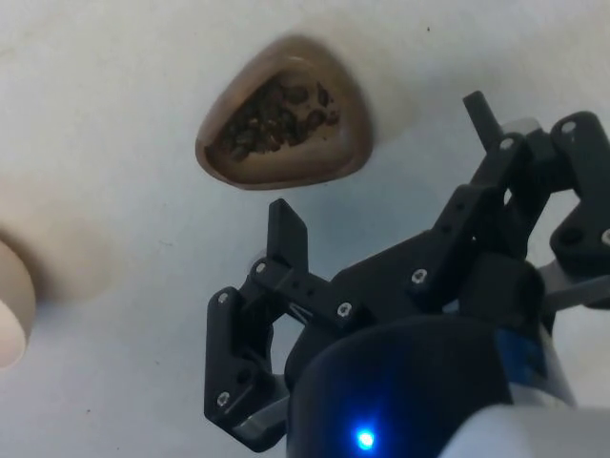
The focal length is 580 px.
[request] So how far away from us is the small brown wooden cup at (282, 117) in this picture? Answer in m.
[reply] 0.31 metres
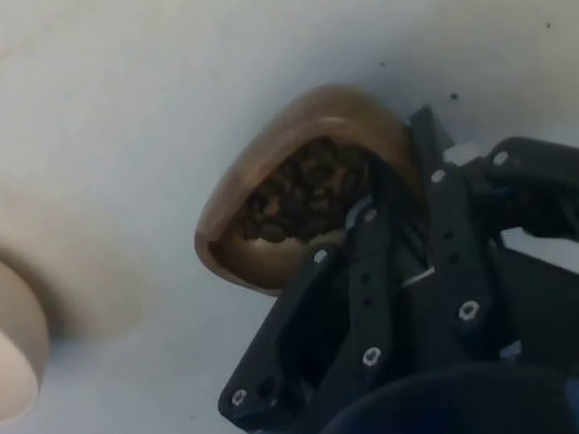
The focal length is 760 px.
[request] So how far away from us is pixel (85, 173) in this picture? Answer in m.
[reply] 0.38 metres
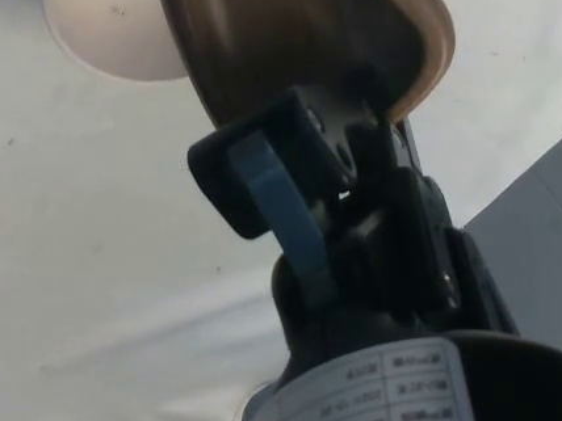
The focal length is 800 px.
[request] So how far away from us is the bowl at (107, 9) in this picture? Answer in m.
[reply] 0.35 metres
